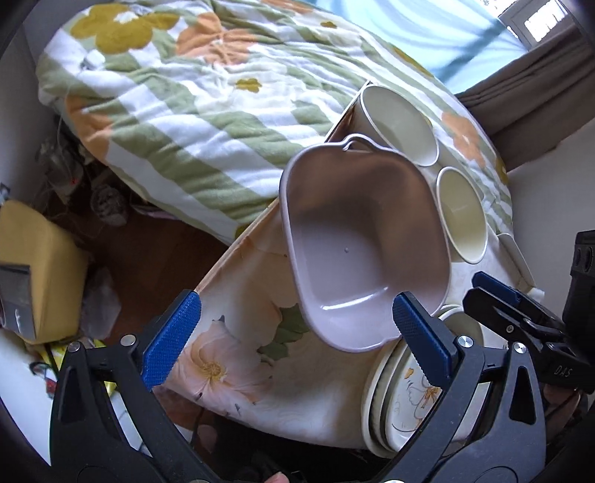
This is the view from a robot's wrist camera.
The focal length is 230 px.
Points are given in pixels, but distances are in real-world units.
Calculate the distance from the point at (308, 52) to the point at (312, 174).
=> About 62.8 centimetres, straight-line.
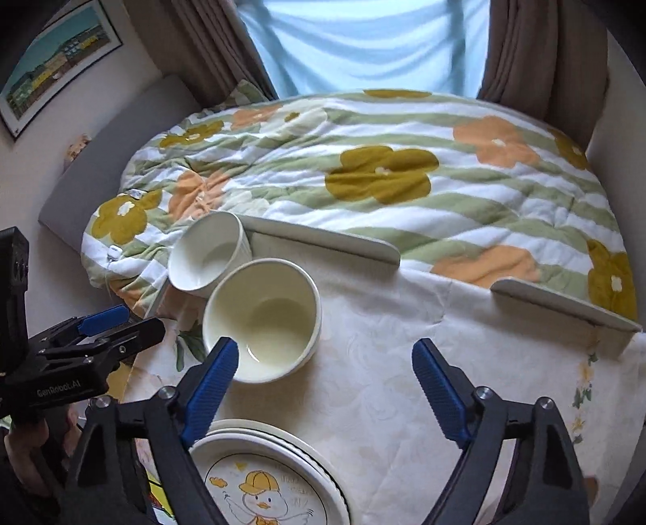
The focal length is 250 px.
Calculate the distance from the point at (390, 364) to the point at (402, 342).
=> About 2.4 centimetres, straight-line.
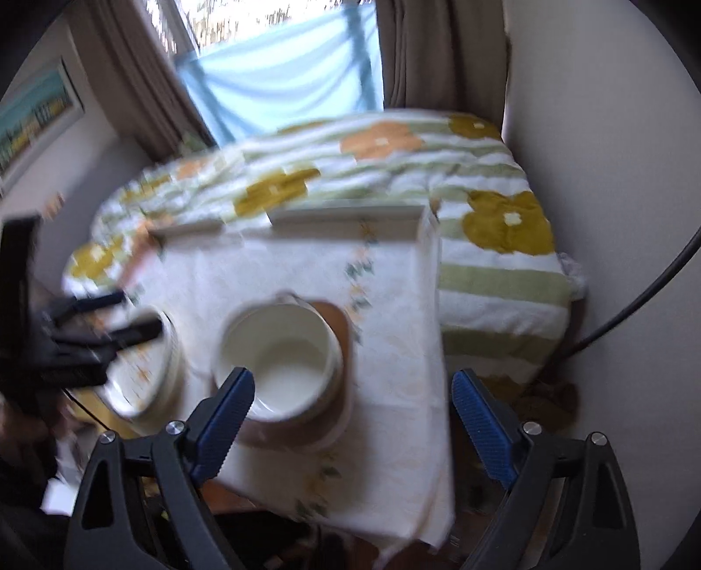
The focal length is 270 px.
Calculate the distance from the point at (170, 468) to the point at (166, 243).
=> About 59.0 centimetres, straight-line.
